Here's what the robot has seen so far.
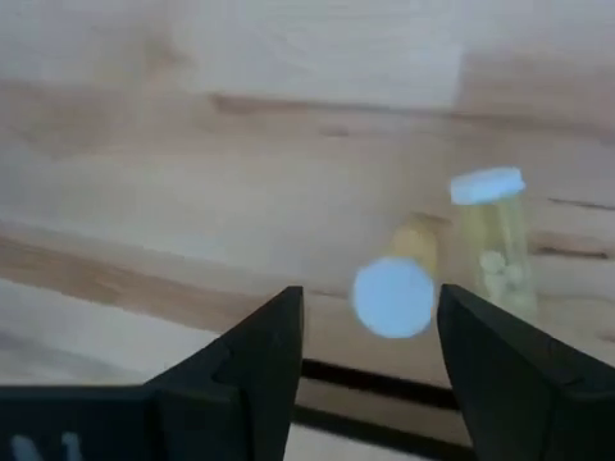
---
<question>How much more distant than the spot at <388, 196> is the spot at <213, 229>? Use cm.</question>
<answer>about 3.7 centimetres</answer>
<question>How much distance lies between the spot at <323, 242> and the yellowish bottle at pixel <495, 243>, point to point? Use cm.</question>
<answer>about 7.8 centimetres</answer>
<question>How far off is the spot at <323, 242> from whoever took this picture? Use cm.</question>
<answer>about 20.3 centimetres</answer>
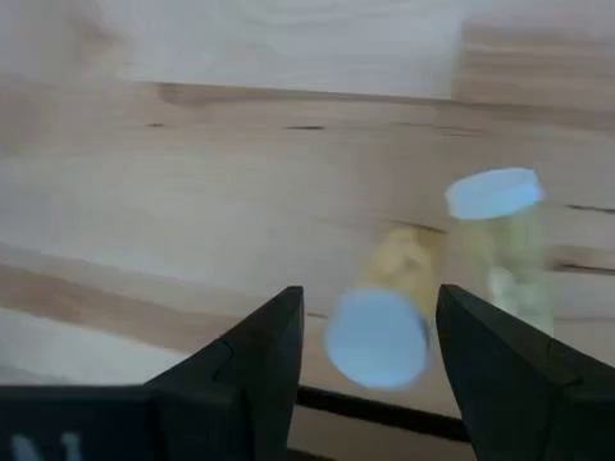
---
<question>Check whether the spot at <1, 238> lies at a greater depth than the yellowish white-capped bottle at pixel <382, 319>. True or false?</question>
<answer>true</answer>
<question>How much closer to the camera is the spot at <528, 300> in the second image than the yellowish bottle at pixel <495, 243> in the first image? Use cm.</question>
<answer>2.9 centimetres</answer>
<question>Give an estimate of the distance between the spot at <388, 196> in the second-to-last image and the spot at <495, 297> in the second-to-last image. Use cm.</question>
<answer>about 6.5 centimetres</answer>
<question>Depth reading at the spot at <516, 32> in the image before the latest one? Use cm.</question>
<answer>about 15.3 centimetres</answer>
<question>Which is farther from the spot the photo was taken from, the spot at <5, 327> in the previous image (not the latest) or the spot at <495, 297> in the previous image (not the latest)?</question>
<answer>the spot at <5, 327> in the previous image (not the latest)</answer>
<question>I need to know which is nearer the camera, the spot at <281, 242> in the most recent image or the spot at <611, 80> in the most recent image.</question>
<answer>the spot at <611, 80> in the most recent image</answer>
